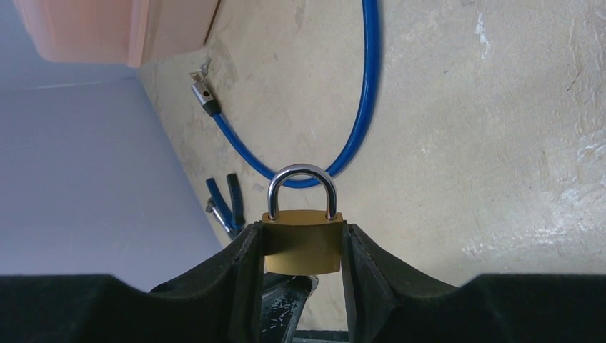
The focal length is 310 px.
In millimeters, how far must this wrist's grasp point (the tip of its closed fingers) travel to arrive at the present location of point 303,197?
285

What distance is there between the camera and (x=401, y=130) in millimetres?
289

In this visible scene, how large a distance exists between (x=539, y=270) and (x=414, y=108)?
163mm

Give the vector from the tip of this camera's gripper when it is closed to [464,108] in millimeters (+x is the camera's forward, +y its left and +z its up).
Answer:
(94, -125, 78)

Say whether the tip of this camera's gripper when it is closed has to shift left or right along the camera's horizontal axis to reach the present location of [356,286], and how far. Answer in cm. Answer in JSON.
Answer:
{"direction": "right", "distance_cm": 2.0}

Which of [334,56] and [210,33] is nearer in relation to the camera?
[334,56]

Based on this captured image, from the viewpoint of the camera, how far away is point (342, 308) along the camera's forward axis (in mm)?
452

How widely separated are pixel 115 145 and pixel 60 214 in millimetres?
188

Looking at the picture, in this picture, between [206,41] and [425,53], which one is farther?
[206,41]

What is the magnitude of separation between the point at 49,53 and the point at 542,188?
1.703 feet

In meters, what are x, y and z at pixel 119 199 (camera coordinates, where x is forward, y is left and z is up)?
(0.687, 0.421, -0.052)

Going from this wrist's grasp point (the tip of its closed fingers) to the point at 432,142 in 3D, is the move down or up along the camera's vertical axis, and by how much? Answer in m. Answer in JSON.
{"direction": "up", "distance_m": 0.055}

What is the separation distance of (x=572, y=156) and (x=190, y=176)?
2.316 ft

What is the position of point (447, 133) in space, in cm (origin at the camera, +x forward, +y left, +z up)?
(25.8, -11.6, 3.5)

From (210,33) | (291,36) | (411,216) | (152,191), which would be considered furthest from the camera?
(152,191)

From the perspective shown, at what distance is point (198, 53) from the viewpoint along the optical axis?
0.52 metres

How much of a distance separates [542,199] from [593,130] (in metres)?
0.06

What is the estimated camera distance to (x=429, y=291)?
7.2cm

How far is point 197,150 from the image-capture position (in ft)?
2.15

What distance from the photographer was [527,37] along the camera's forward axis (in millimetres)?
200

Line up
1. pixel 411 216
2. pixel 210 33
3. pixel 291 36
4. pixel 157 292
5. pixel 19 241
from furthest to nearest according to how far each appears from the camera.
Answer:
pixel 19 241
pixel 210 33
pixel 291 36
pixel 411 216
pixel 157 292

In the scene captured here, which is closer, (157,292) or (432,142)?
(157,292)

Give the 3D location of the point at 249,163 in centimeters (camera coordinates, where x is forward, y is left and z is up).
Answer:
(49.5, 9.5, 2.0)

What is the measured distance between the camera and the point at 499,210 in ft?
0.81

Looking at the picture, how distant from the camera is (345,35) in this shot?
30.0 cm

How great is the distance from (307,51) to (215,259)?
293 millimetres

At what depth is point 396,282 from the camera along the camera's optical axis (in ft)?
0.26
